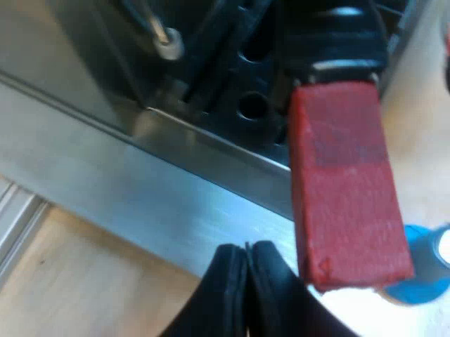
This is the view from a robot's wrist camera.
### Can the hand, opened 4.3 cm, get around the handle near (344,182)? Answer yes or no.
Yes.

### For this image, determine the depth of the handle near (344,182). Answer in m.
0.086 m.

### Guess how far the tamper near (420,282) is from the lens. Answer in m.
0.251 m.

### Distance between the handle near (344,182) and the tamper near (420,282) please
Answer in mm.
196 mm.

